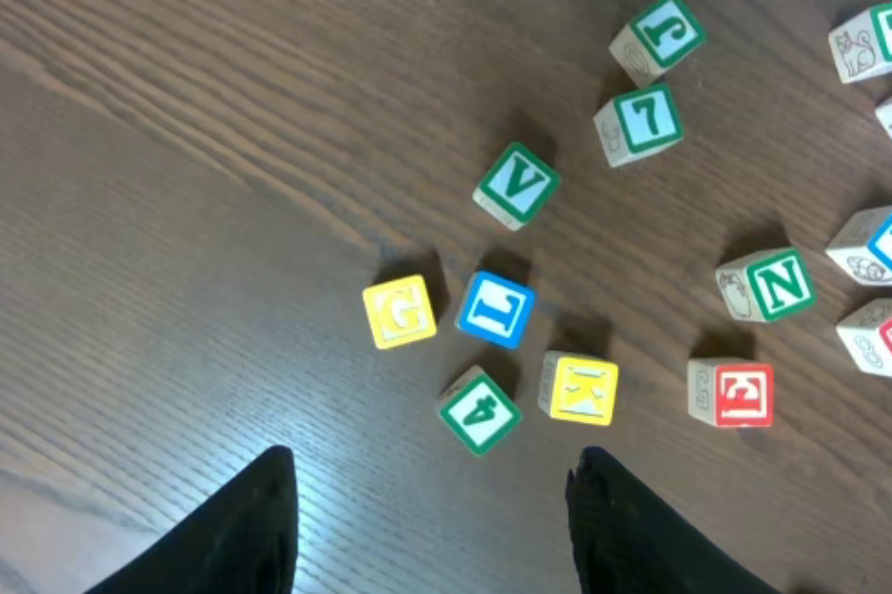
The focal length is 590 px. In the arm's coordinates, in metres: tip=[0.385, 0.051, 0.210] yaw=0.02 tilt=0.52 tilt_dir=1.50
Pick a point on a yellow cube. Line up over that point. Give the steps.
Yellow cube: at (398, 309)
Going straight down, the gripper lands at: (406, 361)
Gap right in the image ≈ -0.004 m
Gap up in the image ≈ 0.027 m
Image right, in the arm's axes = (cos(yaw), sin(yaw)) = (cos(0.02), sin(0.02)) = (1.000, 0.020)
Image up, in the arm's axes = (-sin(yaw), cos(yaw)) = (-0.020, 1.000)
Move = gap right * image right + gap up * image up = -0.004 * (1.000, 0.020) + 0.027 * (-0.020, 1.000) = (-0.005, 0.027) m
New position = tip + move = (0.385, 0.051) + (-0.005, 0.027) = (0.380, 0.078) m
Distance to move = sqrt((-0.005)^2 + 0.027^2) = 0.027 m
Lined up before moving (within 0.02 m)? 0.027 >= 0.02, so no
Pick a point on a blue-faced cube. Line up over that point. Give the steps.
Blue-faced cube: at (887, 244)
Going straight down, the gripper lands at: (406, 361)
Gap right in the image ≈ 0.237 m
Gap up in the image ≈ 0.062 m
Image right, in the arm's axes = (cos(yaw), sin(yaw)) = (cos(0.02), sin(0.02)) = (1.000, 0.020)
Image up, in the arm's axes = (-sin(yaw), cos(yaw)) = (-0.020, 1.000)
Move = gap right * image right + gap up * image up = 0.237 * (1.000, 0.020) + 0.062 * (-0.020, 1.000) = (0.236, 0.067) m
New position = tip + move = (0.385, 0.051) + (0.236, 0.067) = (0.621, 0.118) m
Distance to move = sqrt(0.236^2 + 0.067^2) = 0.245 m
Lined up before moving (within 0.02 m)? 0.245 >= 0.02, so no
